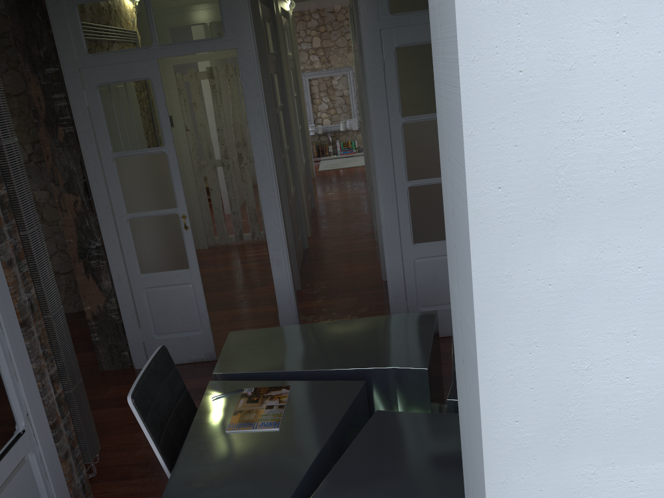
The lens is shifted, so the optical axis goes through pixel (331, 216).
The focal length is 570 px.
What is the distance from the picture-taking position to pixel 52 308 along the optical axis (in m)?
2.62

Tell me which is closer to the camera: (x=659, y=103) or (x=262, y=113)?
(x=659, y=103)

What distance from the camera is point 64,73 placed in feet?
12.2

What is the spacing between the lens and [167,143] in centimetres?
383

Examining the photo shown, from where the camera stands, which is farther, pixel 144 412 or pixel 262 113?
pixel 262 113

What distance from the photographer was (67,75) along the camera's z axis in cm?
371

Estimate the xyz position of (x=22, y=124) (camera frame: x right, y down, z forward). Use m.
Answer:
(-2.73, -0.81, 5.06)

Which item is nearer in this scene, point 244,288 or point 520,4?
point 520,4

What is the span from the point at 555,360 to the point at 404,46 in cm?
295

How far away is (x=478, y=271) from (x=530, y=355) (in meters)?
0.19

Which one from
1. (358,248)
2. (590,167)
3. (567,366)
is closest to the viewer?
(590,167)

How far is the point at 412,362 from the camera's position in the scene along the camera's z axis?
265cm

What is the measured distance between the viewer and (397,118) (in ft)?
12.3

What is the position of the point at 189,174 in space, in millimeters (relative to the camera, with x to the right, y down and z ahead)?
(-1675, -504, 6757)

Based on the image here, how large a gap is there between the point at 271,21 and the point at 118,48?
2401 millimetres

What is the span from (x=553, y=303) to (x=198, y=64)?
25.2ft

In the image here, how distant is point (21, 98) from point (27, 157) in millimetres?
526

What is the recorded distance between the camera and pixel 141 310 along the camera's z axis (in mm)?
4169

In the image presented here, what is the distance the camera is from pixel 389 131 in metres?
3.77

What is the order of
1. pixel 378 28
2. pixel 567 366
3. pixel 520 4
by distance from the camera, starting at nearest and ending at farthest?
1. pixel 520 4
2. pixel 567 366
3. pixel 378 28

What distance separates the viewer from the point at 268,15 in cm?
554

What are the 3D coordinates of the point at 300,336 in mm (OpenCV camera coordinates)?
(-166, 634, 3034)

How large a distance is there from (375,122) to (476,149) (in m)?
2.88
